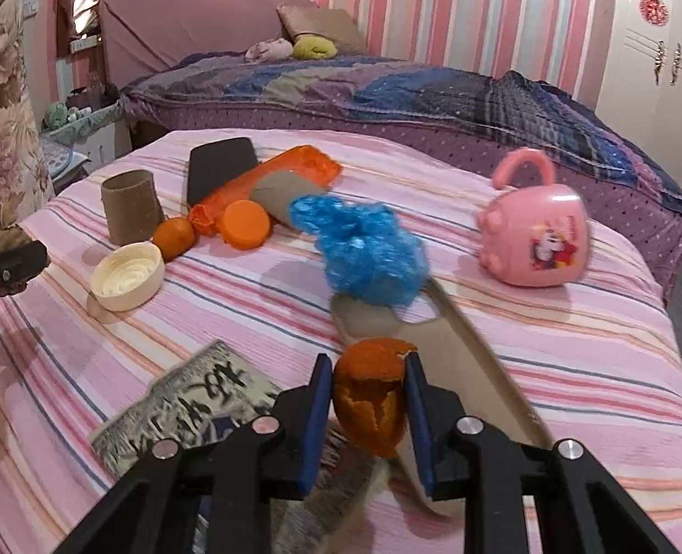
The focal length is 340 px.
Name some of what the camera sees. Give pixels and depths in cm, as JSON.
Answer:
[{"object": "orange peel", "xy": [370, 397], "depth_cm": 10.7}, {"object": "crumpled blue plastic bag", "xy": [365, 254], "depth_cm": 19.5}, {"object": "tan flat case", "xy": [453, 347], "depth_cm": 18.7}, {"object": "pink piggy cup", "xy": [535, 238], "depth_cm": 19.7}]

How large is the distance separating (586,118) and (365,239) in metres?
1.571

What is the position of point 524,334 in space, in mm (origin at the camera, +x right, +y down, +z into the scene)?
(118, 38, 194)

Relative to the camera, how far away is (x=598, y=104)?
4.515ft

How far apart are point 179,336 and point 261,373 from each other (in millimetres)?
65

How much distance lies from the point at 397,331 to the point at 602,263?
0.221 metres

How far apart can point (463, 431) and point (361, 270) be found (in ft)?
0.430

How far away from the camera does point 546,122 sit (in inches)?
27.73

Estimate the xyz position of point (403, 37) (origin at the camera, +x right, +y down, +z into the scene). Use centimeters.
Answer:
(46.6, -193.7, 219.8)

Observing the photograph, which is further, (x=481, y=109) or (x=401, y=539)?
(x=481, y=109)

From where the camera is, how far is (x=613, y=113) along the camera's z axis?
1351mm

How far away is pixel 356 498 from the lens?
0.119m

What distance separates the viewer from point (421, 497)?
0.394ft

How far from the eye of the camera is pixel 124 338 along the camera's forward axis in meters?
0.182

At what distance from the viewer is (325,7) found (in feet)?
7.438

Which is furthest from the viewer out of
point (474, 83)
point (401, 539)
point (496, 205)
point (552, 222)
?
point (474, 83)

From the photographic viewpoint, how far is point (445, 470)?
0.210 ft

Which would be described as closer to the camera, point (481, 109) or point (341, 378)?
point (341, 378)
